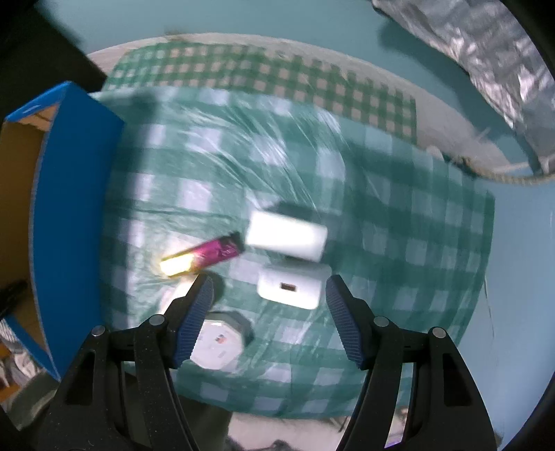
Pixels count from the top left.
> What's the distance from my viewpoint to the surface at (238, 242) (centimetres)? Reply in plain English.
I'd say 20.6 cm.
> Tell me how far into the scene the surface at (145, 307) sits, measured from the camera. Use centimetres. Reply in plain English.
Its depth is about 20.3 cm.
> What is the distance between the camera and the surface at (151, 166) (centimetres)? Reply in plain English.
I'd estimate 20.2 cm.
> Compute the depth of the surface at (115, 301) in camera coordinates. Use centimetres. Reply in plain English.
Depth: 20.1 cm.
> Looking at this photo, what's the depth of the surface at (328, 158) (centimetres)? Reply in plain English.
Its depth is about 20.6 cm.
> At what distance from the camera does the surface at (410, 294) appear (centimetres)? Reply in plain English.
21.0 cm from the camera.
